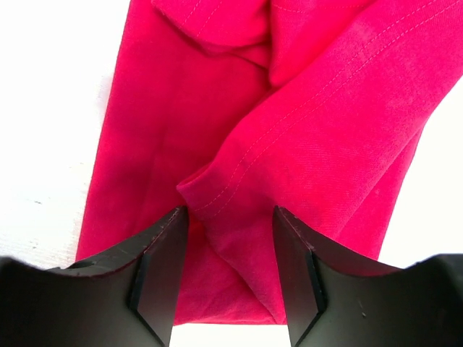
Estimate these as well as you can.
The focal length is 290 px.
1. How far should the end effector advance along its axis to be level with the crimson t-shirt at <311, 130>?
Roughly 25 mm
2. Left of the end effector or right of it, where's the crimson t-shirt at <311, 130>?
Right
